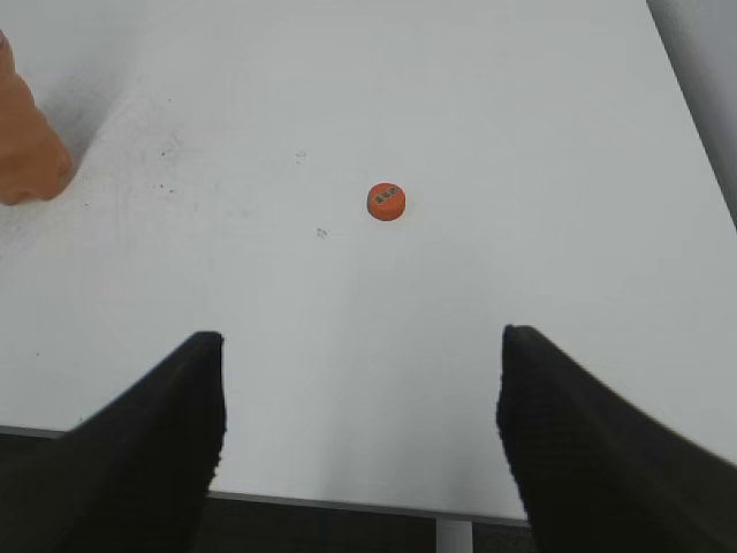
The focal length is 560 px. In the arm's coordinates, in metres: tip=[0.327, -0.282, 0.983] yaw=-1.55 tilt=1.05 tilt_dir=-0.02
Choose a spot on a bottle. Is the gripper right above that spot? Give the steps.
Bottle: at (37, 164)
Where the gripper would land: (330, 544)
Error right in the image ≈ -0.213 m
Error up in the image ≈ 0.244 m
Image right, in the arm's axes = (cos(yaw), sin(yaw)) = (cos(-1.55), sin(-1.55)) = (0.021, -1.000)
Image up, in the arm's axes = (-sin(yaw), cos(yaw)) = (1.000, 0.021)
Move = error right · image right + error up · image up = -0.213 · (0.021, -1.000) + 0.244 · (1.000, 0.021) = (0.240, 0.218) m
New position = tip + move = (0.327, -0.282) + (0.240, 0.218) = (0.567, -0.064) m
Length of the move = √(0.240² + 0.218²) = 0.324 m
Lined up (within 0.02 m)? 0.324 ≥ 0.02, so no
